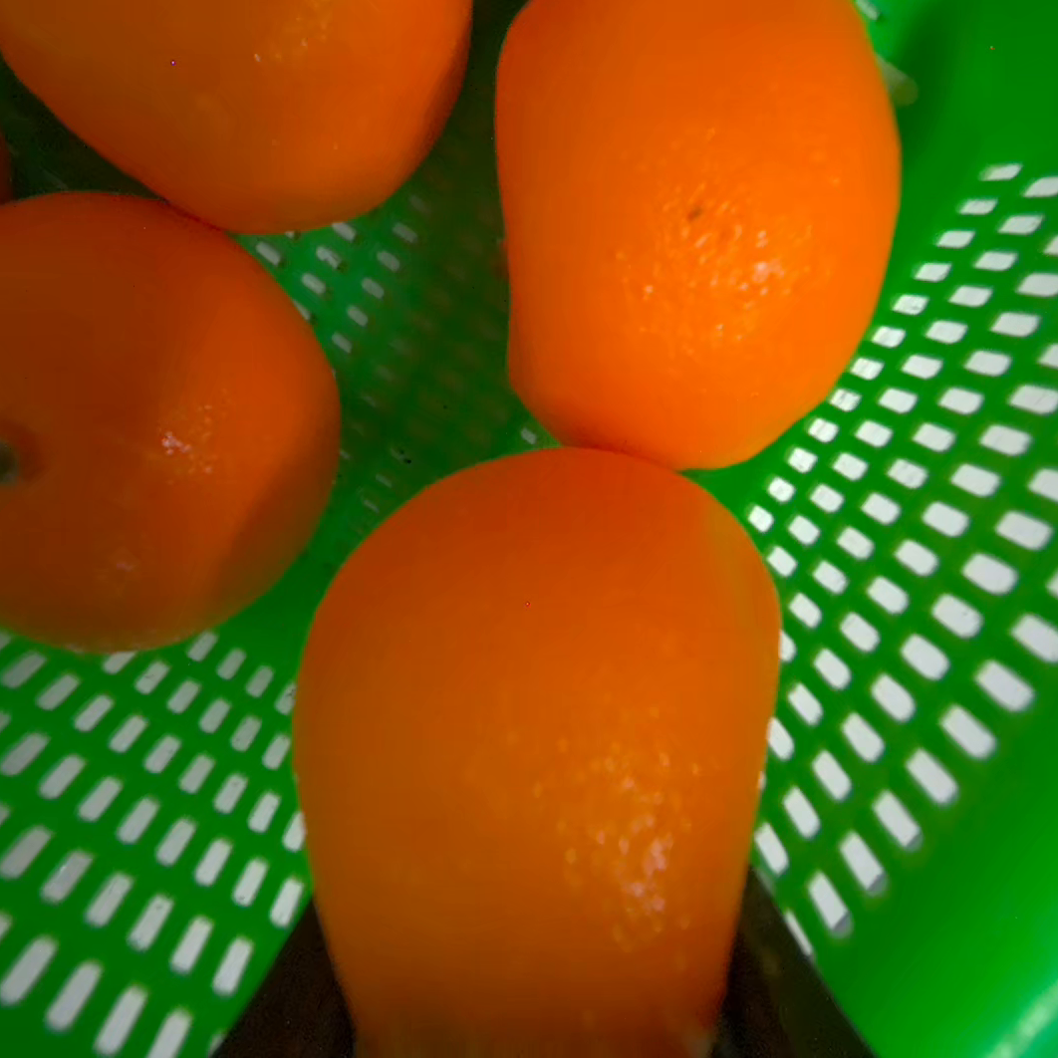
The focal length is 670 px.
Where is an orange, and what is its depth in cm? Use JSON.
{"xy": [529, 740], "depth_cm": 5.9}
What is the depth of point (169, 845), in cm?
11.8
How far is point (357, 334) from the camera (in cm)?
15.6
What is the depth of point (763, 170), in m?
0.083
